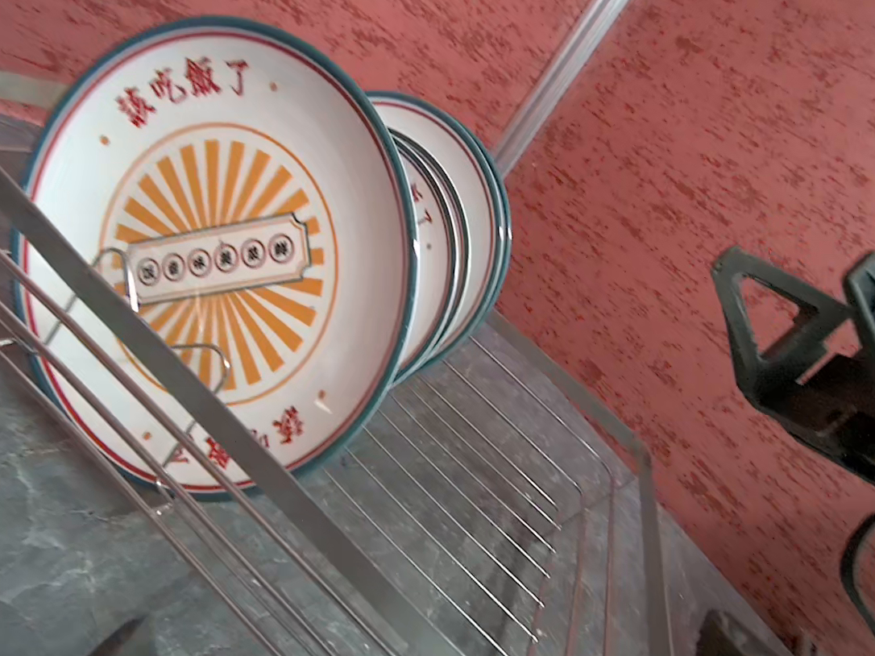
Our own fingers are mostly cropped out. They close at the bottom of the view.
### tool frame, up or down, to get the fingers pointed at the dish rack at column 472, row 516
down

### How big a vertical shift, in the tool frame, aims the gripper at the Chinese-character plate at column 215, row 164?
3.9 cm up

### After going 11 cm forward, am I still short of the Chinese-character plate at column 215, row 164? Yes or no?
yes

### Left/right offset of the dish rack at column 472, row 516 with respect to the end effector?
4.0 cm right

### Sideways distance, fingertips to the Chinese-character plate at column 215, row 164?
9.8 cm left

